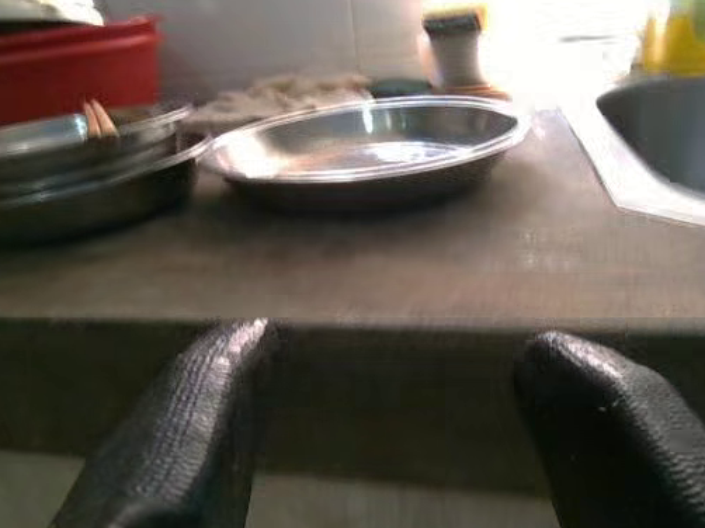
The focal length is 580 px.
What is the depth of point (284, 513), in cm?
28.5
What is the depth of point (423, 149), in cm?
36.3
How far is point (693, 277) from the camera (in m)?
0.199
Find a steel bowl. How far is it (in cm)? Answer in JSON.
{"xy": [391, 153], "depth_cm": 36.5}
